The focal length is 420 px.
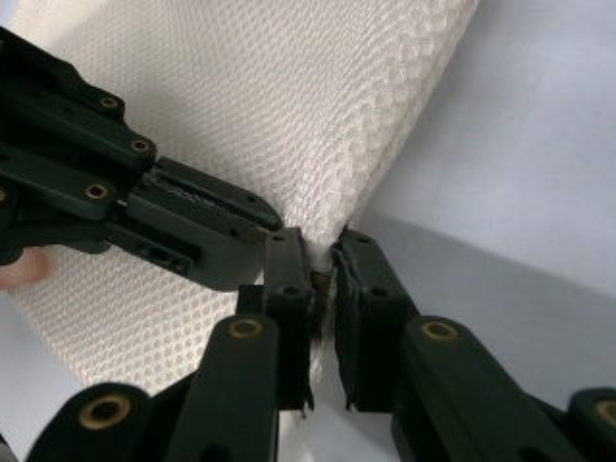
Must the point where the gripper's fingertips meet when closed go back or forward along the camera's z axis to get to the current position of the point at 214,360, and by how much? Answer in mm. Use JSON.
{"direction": "back", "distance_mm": 52}

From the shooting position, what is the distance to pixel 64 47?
22.7 centimetres

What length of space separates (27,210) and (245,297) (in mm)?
75

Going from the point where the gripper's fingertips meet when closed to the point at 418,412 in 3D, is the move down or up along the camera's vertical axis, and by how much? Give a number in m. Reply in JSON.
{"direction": "down", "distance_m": 0.022}

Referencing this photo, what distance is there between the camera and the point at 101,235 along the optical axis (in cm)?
12.2

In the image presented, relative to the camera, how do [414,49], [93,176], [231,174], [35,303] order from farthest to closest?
[35,303]
[231,174]
[93,176]
[414,49]

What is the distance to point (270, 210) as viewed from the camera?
4.88 inches

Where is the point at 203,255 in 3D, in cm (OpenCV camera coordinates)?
(-3.3, 0.8, 12.9)

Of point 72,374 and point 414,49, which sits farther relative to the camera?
point 72,374

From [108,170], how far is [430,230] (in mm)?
102

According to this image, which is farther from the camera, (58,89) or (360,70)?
(58,89)

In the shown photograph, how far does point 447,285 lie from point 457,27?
0.197ft

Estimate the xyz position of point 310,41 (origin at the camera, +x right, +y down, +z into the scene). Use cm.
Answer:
(0.1, -6.8, 14.9)

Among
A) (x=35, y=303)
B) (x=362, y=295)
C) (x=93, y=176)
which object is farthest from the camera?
(x=35, y=303)

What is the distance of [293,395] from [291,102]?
0.11 meters

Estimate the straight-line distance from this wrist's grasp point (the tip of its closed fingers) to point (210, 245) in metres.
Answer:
0.03

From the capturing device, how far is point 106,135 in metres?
0.13

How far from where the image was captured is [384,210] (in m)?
0.10

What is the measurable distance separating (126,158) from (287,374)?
92mm

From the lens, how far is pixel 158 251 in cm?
12.7

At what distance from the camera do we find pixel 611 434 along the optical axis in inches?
2.04

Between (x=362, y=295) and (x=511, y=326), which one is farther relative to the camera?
(x=511, y=326)

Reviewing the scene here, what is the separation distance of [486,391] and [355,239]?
0.05 meters

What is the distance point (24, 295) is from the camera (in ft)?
0.60

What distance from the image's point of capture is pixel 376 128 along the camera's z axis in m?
0.10

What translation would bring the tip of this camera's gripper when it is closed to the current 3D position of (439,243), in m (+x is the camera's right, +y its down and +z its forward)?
(0.034, -0.003, -0.003)

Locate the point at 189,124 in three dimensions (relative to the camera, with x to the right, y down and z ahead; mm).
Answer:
(-49, -44, 168)
